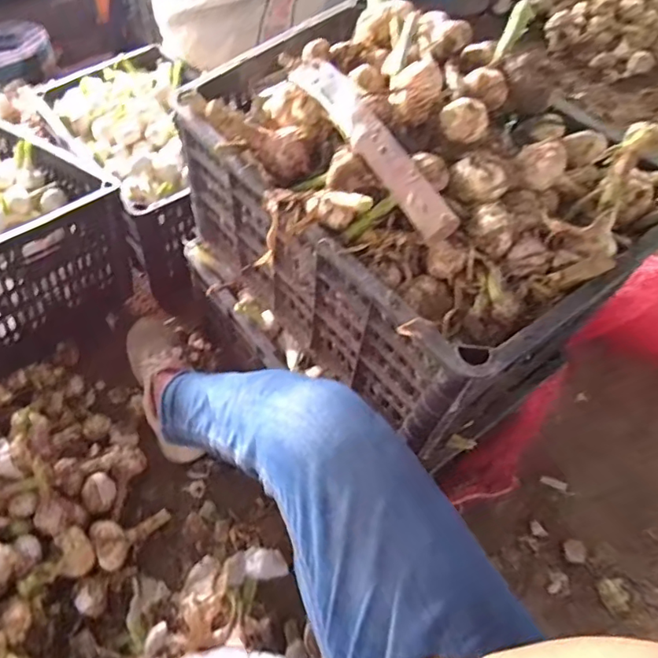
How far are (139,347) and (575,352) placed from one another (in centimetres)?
67.0

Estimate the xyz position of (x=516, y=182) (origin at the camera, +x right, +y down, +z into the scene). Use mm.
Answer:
(147, -122, 483)

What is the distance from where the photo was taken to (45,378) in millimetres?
773

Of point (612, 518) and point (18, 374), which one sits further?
point (612, 518)

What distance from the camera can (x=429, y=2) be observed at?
1.452 metres

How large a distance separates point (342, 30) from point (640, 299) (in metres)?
0.618

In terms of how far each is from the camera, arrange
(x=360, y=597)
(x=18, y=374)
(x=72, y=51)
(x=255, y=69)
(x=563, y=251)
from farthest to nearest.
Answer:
(x=72, y=51) > (x=18, y=374) > (x=255, y=69) > (x=563, y=251) > (x=360, y=597)

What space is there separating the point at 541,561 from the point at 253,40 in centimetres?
93.1

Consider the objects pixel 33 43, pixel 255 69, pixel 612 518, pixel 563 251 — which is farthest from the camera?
pixel 33 43

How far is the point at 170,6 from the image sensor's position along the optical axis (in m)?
0.906

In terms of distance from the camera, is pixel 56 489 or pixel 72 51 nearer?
pixel 56 489

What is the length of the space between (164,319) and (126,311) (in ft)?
0.237

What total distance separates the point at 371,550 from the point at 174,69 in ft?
3.088

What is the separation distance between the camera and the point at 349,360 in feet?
2.000

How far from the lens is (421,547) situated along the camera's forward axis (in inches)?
16.93

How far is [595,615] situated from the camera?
0.745m

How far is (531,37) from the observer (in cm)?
146.3

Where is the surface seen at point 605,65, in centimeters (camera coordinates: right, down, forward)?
(63.1, -63.0, 143.1)

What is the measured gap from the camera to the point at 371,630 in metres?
0.423

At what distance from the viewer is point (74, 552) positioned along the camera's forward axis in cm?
63.8

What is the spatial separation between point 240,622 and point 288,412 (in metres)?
0.338

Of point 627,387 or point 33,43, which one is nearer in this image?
point 627,387

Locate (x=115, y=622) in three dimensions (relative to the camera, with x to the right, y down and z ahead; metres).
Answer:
(-0.280, 0.380, 0.638)
